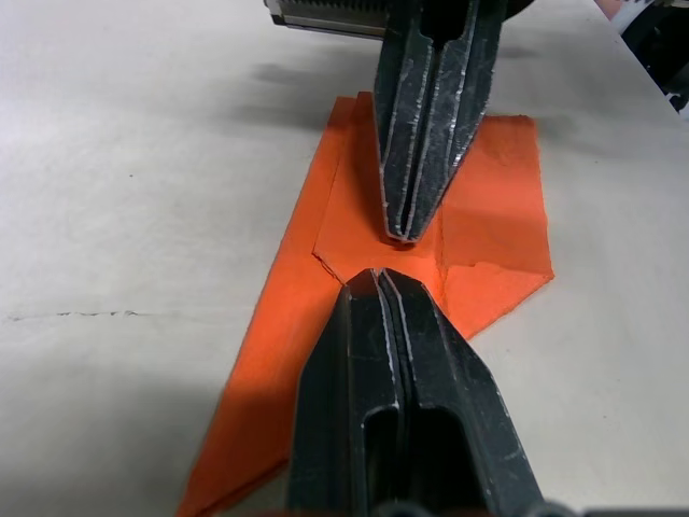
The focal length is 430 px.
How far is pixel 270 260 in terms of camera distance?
0.11 meters

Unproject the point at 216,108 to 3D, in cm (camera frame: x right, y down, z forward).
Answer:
(-4.4, -5.2, 14.6)

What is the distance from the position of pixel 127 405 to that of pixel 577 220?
0.13 m

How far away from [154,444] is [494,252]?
0.301 ft

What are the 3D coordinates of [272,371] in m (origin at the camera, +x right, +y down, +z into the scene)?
(-0.015, 0.023, 0.087)

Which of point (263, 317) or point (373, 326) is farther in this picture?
point (263, 317)

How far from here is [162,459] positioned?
0.08 m

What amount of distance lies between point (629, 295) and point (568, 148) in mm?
60

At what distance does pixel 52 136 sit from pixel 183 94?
44mm

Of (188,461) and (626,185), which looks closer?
(188,461)

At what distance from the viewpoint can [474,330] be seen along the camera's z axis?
96 millimetres

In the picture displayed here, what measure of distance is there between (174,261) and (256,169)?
38 millimetres

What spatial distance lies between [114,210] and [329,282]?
6.6cm

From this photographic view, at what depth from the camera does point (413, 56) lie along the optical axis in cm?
10.2

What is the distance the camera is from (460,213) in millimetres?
121

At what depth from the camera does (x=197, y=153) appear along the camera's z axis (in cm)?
13.1

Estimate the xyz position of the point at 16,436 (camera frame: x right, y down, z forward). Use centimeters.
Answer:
(-6.4, 3.5, 8.2)

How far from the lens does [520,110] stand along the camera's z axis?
157mm

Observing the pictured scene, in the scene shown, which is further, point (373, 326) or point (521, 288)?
point (521, 288)

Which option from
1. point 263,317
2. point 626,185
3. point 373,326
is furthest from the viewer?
point 626,185

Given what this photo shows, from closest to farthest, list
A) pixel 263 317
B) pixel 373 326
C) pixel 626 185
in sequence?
1. pixel 373 326
2. pixel 263 317
3. pixel 626 185

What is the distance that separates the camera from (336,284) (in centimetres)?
9.9

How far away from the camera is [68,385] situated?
0.09 m
